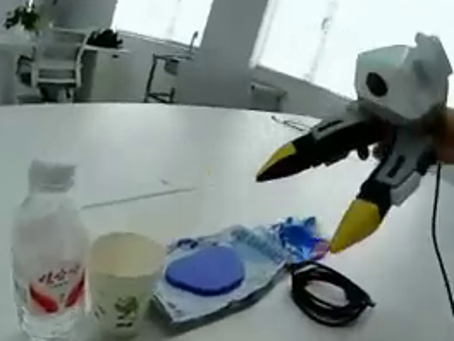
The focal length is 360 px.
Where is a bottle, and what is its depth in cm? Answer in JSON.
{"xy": [50, 233], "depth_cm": 22.1}
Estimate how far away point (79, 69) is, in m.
3.012
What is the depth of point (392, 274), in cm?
58.7
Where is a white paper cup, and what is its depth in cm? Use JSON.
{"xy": [126, 262], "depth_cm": 31.2}
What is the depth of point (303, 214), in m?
0.711
